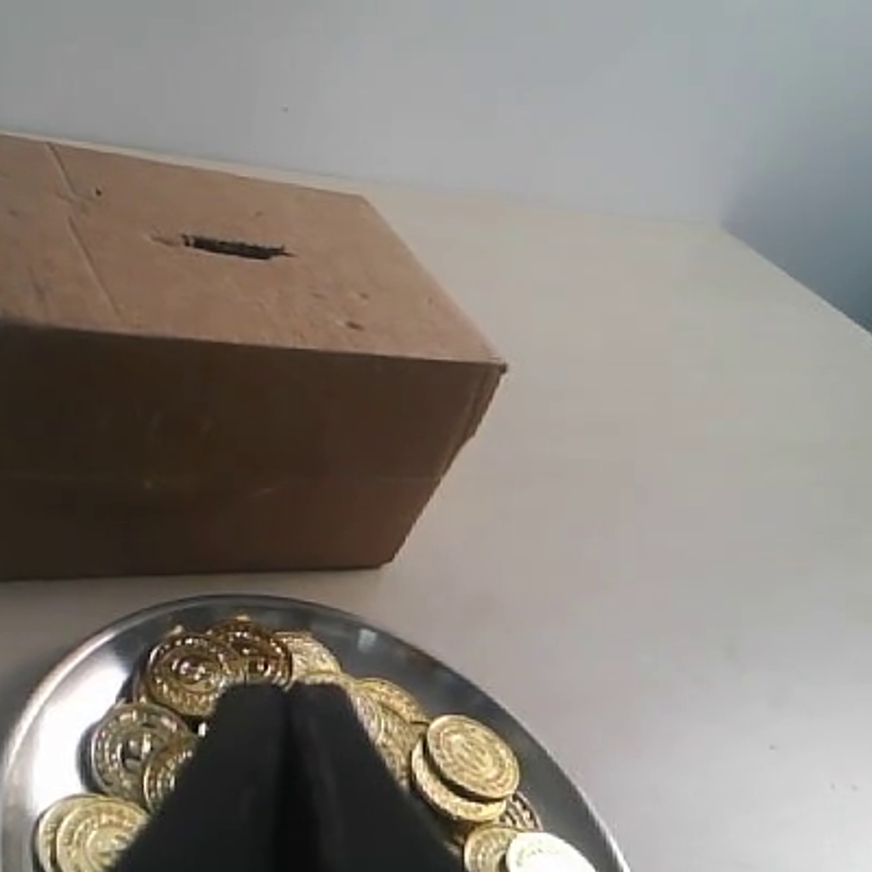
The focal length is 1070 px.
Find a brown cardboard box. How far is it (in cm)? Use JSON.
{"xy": [153, 369], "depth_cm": 33.3}
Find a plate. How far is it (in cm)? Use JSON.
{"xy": [38, 772], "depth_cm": 30.5}
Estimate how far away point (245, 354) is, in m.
0.344
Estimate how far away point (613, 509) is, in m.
0.567
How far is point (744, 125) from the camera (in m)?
1.012
